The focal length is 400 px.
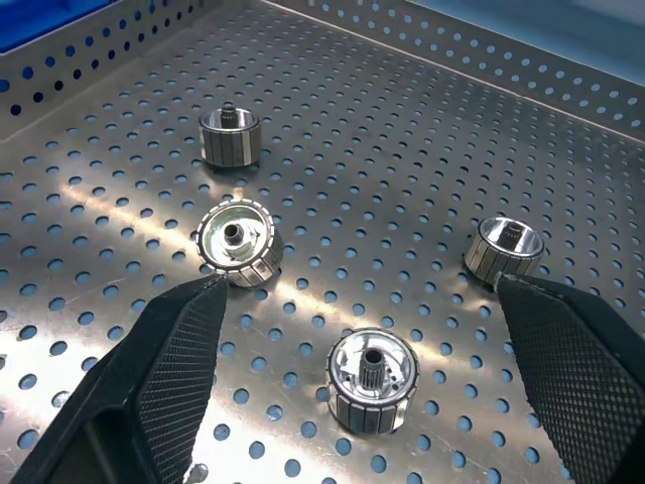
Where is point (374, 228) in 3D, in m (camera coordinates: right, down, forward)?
(0.034, -0.008, 0.240)

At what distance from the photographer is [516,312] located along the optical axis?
0.096 meters

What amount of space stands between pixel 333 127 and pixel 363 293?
139 mm

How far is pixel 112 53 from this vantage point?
284 mm

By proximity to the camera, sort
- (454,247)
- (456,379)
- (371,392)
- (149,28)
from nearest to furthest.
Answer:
(371,392), (456,379), (454,247), (149,28)

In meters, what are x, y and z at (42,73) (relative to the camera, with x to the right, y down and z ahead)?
(-0.166, -0.102, 0.239)

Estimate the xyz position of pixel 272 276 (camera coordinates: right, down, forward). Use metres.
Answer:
(-0.023, 0.019, 0.209)

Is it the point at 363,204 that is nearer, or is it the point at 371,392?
the point at 371,392

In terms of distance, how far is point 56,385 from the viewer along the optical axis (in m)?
0.159

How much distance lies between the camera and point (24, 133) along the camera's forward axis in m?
0.238

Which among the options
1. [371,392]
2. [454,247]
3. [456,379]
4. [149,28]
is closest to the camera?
[371,392]

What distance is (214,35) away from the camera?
0.345 metres

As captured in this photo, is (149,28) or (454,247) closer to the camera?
(454,247)

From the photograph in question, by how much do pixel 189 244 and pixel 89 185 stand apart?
71mm

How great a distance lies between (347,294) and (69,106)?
22.0 cm

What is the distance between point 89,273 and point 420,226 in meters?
0.185

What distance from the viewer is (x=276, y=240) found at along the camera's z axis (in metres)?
0.198

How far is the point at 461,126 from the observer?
12.61 inches

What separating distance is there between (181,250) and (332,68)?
0.221 meters

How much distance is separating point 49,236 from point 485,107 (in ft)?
1.106

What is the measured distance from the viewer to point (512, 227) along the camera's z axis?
8.54 inches

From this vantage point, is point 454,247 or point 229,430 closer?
point 229,430

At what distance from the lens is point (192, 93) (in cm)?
29.2
